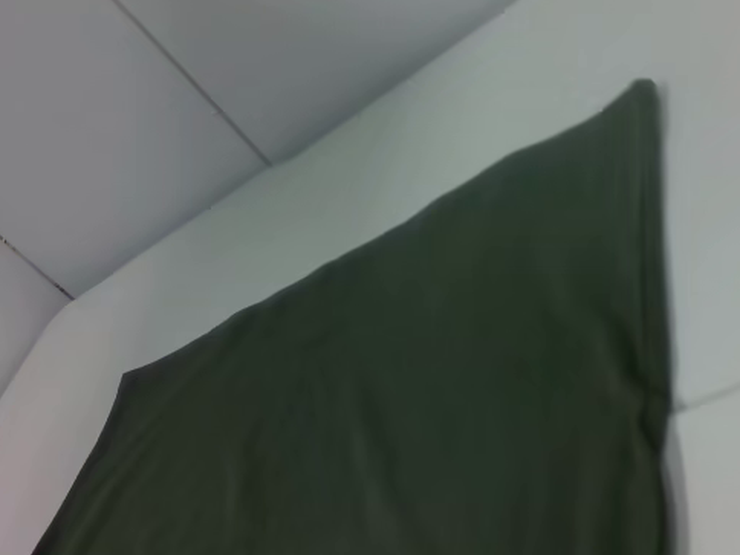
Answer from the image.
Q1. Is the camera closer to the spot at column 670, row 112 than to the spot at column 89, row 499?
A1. yes

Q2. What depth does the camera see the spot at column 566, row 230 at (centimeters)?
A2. It's about 52.1 centimeters away.

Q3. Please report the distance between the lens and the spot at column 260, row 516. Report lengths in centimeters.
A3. It's about 52.9 centimeters away.

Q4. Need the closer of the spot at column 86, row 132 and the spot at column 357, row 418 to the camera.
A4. That would be the spot at column 357, row 418.

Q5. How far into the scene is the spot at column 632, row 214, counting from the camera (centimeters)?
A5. Approximately 48.8 centimeters.

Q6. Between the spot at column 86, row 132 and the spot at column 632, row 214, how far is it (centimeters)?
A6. Approximately 72.8 centimeters.

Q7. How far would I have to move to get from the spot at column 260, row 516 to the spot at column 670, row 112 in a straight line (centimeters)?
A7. 33.2 centimeters or so.

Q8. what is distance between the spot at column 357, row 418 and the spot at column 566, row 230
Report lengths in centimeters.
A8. ~16.1 centimeters

